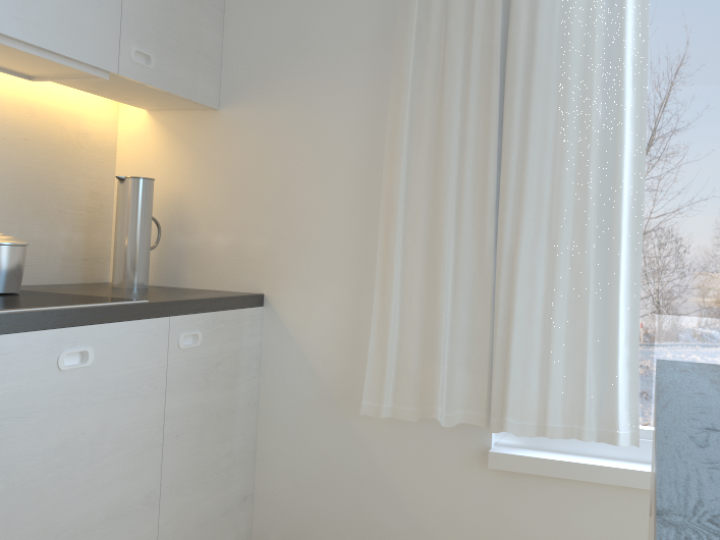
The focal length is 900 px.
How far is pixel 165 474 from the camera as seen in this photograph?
2389 mm

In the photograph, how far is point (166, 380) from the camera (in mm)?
2363

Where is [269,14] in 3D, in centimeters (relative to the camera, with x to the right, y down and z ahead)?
(-30, -84, 291)

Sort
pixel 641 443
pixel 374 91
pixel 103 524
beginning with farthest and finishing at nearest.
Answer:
pixel 374 91, pixel 641 443, pixel 103 524

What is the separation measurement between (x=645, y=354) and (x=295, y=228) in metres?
1.12

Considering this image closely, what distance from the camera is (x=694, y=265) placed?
2.61m

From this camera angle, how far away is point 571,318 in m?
2.52

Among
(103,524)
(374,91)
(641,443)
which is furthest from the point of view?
(374,91)

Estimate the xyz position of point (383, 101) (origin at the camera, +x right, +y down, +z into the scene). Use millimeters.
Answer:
(73, -526, 2798)

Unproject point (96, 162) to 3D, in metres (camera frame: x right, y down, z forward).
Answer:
(-0.89, -0.36, 2.99)

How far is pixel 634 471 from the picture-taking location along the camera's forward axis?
2.53 metres

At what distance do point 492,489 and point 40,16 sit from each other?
1801 millimetres

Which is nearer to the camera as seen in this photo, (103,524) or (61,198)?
(103,524)

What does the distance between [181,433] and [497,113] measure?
127cm

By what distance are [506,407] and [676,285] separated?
0.61 metres

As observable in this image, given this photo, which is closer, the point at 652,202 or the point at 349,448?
the point at 652,202

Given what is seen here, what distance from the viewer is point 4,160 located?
8.40 feet

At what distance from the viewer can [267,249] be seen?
292cm

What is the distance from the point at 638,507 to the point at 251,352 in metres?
1.22

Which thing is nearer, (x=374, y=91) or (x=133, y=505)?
(x=133, y=505)

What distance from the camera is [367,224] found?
282 cm

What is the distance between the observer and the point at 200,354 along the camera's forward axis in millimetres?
2532

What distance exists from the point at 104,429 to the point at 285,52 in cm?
139
